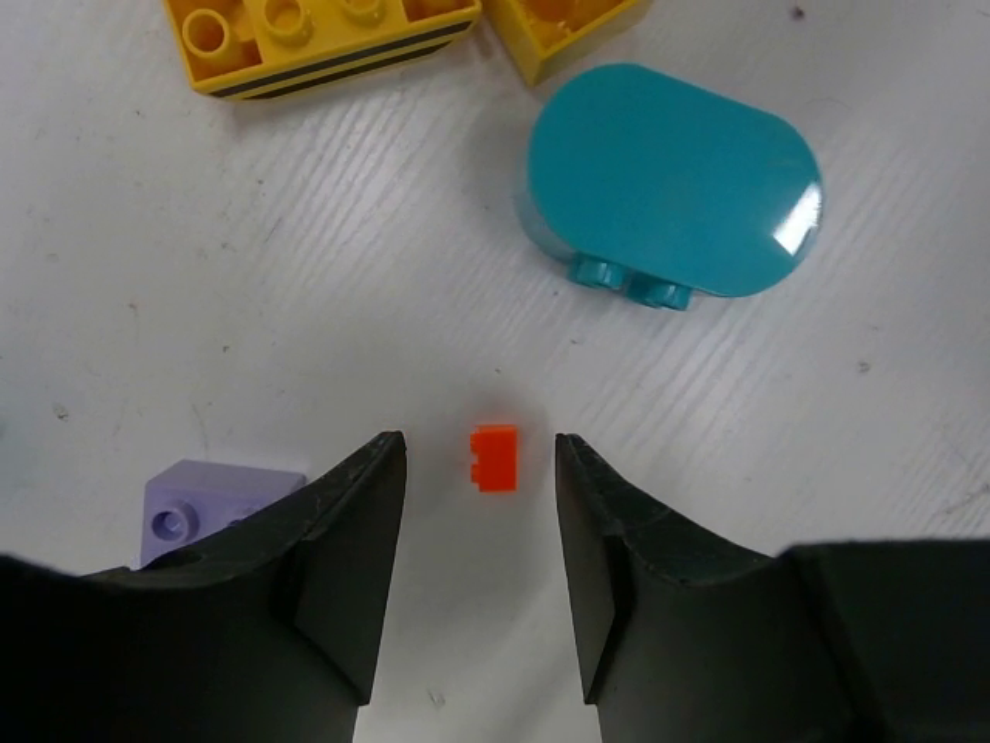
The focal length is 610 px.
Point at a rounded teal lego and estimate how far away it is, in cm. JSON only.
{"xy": [669, 178], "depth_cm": 12.0}
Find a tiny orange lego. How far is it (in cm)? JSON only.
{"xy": [495, 458], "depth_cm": 15.3}
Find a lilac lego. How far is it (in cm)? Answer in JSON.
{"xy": [218, 506], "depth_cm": 13.7}
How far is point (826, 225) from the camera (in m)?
0.16
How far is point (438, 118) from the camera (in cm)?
14.5
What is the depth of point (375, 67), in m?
0.14
